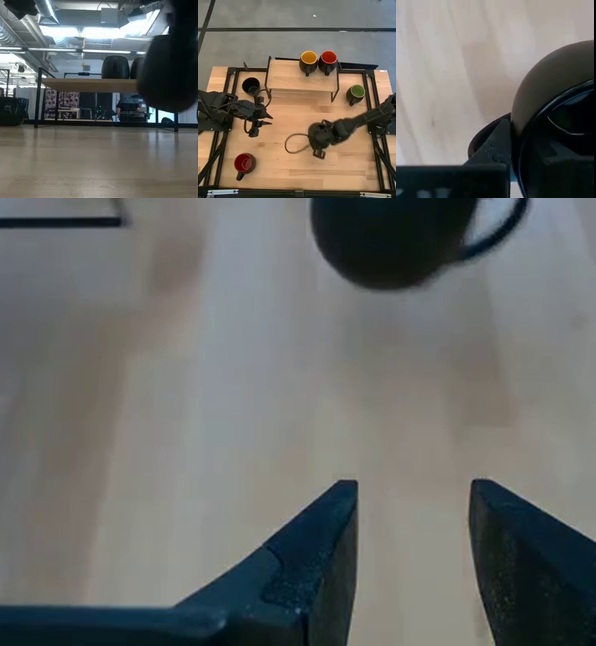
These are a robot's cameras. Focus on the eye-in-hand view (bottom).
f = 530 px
the black mug @ (391, 198) ahead of fingertips along the gripper's pointing direction: 0.20 m
the black mug @ (391, 198) up/down from approach axis (gripper frame): up 0.06 m
